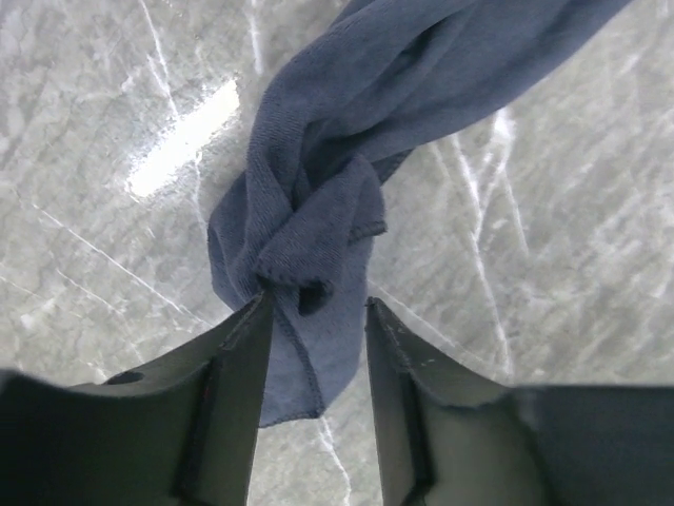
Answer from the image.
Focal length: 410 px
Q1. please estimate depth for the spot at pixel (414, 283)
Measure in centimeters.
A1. Approx. 24.7 centimetres

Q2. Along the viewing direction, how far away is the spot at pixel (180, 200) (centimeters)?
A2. Approx. 21.0 centimetres

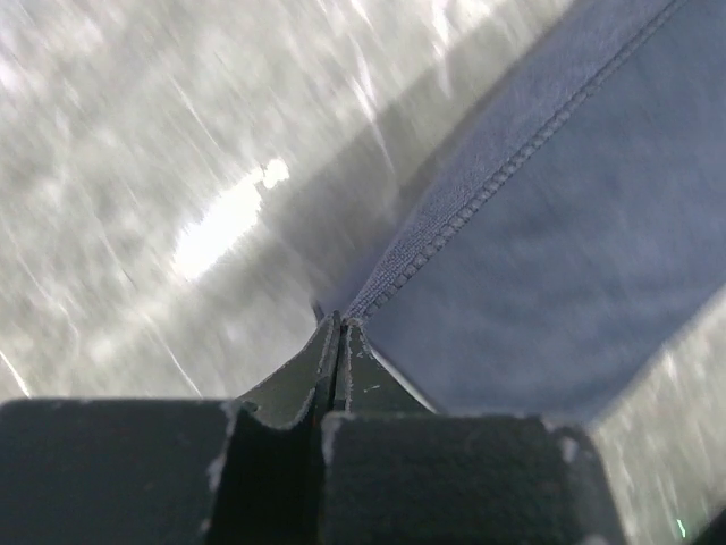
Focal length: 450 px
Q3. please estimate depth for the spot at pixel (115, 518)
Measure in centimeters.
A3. Approx. 2.9 centimetres

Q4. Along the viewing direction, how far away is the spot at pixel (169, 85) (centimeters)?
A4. Approx. 22.3 centimetres

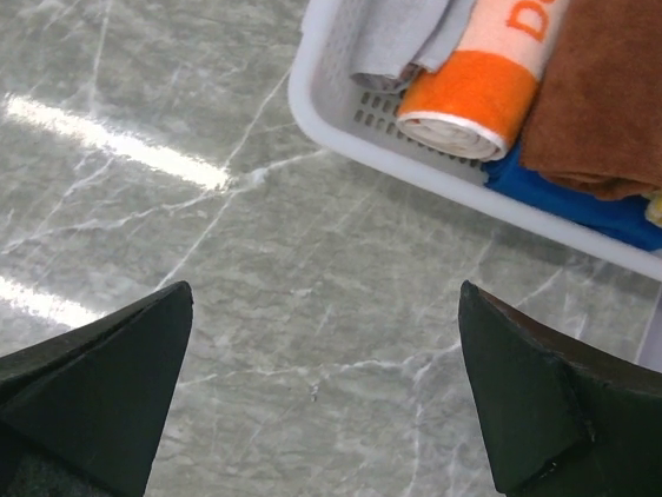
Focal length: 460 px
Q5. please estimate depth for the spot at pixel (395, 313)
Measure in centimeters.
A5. Approx. 39.6 centimetres

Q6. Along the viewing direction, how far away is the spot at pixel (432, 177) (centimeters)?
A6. Approx. 28.7 centimetres

